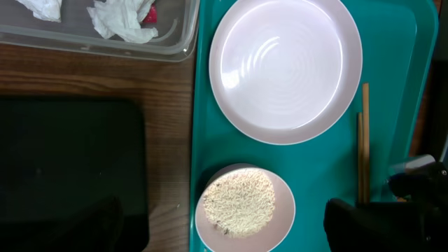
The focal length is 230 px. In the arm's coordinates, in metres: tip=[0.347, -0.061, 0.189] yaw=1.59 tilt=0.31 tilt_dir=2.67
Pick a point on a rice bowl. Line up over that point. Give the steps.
Rice bowl: at (241, 206)
Spot straight below the gripper: (201, 127)
Gap right in the image: about 0.050 m
Gap up in the image: about -0.101 m
Image right, in the arm's axes = (cos(yaw), sin(yaw)) = (cos(1.59), sin(1.59)) = (-0.019, 1.000)
Image up, in the arm's axes = (-sin(yaw), cos(yaw)) = (-1.000, -0.019)
Move = gap right * image right + gap up * image up = 0.050 * (-0.019, 1.000) + (-0.101) * (-1.000, -0.019) = (0.100, 0.052) m
New position = tip + move = (0.347, -0.061) + (0.100, 0.052) = (0.447, -0.009) m
Distance to move = sqrt(0.100^2 + 0.052^2) = 0.113 m
Lined up already (within 0.02 m)? 0.113 >= 0.02, so no
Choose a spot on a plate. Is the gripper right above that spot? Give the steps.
Plate: at (286, 66)
Spot straight below the gripper: (201, 127)
Gap right in the image: about 0.105 m
Gap up in the image: about 0.073 m
Image right, in the arm's axes = (cos(yaw), sin(yaw)) = (cos(1.59), sin(1.59)) = (-0.019, 1.000)
Image up, in the arm's axes = (-sin(yaw), cos(yaw)) = (-1.000, -0.019)
Move = gap right * image right + gap up * image up = 0.105 * (-0.019, 1.000) + 0.073 * (-1.000, -0.019) = (-0.075, 0.104) m
New position = tip + move = (0.347, -0.061) + (-0.075, 0.104) = (0.272, 0.043) m
Distance to move = sqrt((-0.075)^2 + 0.104^2) = 0.128 m
Lined up (within 0.02 m)? 0.128 >= 0.02, so no
